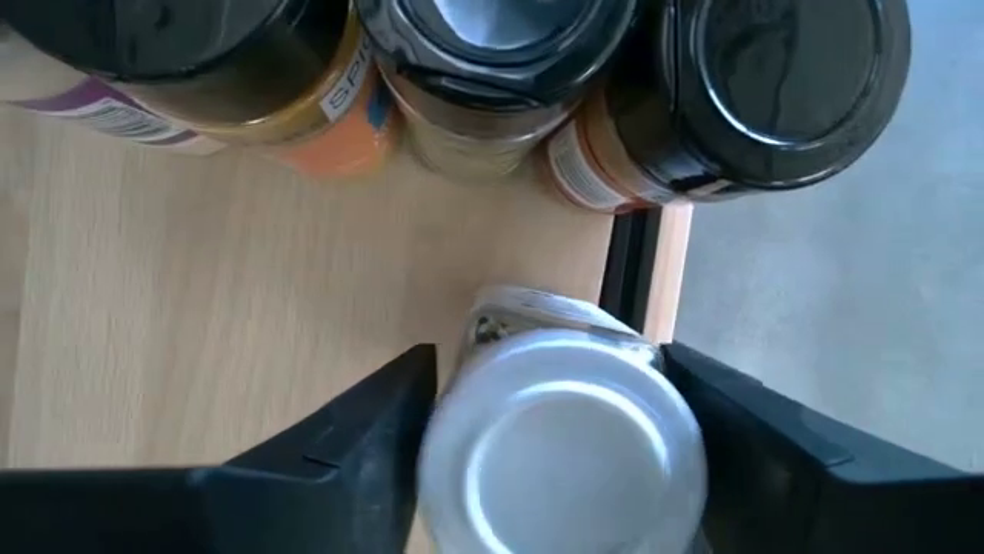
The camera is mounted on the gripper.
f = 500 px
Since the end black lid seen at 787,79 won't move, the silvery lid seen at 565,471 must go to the right in the image to meet it.
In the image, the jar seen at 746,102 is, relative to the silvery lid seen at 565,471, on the right.
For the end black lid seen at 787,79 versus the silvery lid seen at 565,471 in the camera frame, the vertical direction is up.
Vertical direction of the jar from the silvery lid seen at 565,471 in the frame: up
